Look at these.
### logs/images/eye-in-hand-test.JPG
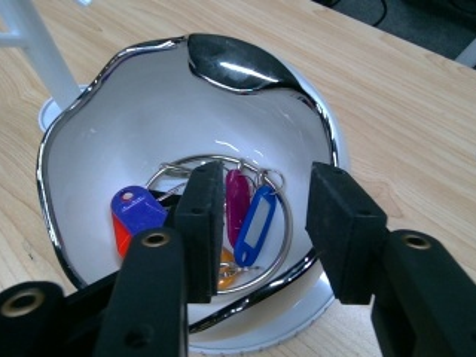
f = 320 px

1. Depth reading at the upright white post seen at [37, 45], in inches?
7.6
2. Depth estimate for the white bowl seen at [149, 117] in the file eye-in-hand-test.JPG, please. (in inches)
7.2
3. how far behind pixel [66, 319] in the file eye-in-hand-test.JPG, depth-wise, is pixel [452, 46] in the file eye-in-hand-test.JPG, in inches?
48.3
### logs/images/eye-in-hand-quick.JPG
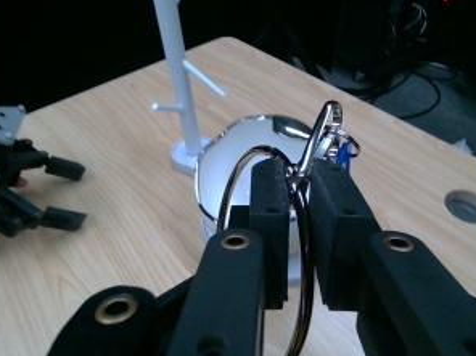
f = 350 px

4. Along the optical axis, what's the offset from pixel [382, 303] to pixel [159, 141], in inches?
16.8
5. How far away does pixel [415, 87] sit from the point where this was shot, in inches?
65.4
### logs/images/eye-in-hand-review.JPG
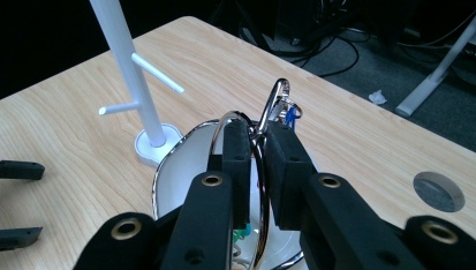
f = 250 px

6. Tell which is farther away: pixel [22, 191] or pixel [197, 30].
pixel [197, 30]
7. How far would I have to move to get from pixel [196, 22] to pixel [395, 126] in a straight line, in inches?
16.8
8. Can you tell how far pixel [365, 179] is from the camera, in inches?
11.5
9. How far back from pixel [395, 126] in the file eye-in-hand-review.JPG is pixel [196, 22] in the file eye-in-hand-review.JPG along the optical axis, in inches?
7.6
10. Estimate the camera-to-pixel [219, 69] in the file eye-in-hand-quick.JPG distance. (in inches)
24.5
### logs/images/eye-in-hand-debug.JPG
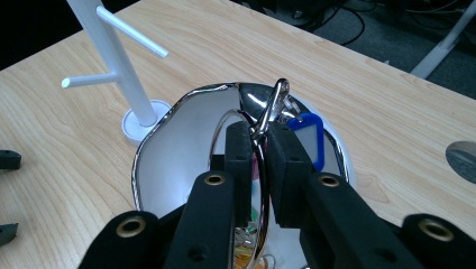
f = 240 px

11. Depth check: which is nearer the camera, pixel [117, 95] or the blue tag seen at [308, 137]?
blue tag seen at [308, 137]
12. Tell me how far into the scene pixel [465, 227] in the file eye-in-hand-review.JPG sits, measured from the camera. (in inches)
10.0
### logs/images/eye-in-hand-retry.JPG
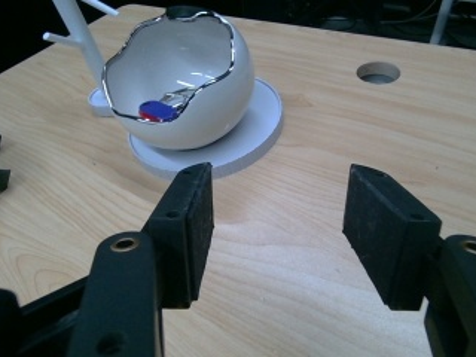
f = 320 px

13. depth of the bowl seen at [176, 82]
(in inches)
13.8
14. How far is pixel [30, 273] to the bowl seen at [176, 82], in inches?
8.8
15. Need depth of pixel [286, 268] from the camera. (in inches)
9.3
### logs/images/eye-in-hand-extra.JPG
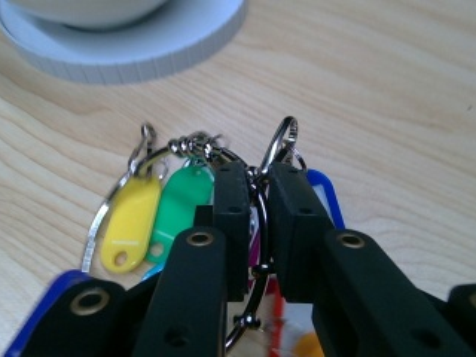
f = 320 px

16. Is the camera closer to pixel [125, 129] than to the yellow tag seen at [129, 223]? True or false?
False
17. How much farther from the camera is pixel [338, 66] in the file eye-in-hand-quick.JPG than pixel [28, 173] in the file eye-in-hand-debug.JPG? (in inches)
56.2
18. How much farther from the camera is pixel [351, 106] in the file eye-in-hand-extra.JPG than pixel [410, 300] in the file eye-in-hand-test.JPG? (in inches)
5.0
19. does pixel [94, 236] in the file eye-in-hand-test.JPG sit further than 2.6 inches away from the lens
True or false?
True
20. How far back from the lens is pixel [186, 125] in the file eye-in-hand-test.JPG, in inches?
7.5
